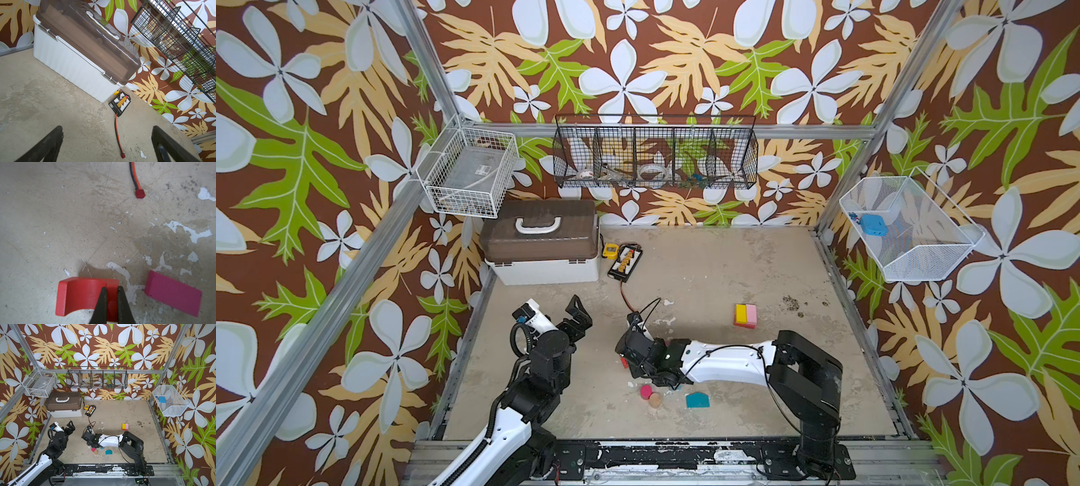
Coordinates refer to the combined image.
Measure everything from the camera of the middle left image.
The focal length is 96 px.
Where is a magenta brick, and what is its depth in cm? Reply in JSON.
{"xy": [173, 298], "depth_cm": 11.4}
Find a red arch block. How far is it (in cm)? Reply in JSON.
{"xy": [80, 295], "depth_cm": 10.0}
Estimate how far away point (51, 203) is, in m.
0.155
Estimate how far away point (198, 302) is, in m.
0.113
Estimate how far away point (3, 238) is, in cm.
14.6
